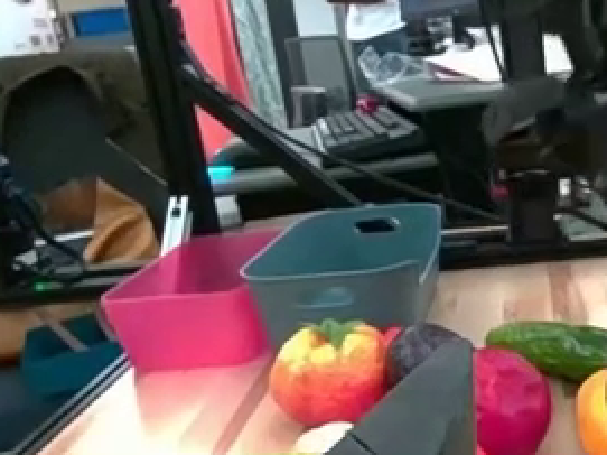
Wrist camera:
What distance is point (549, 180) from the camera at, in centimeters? 72.5
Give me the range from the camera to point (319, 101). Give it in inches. 195.8
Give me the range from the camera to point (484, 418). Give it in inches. 15.0
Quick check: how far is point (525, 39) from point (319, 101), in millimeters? 4348
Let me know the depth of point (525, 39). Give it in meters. 0.675
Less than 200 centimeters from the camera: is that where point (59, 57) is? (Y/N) Y
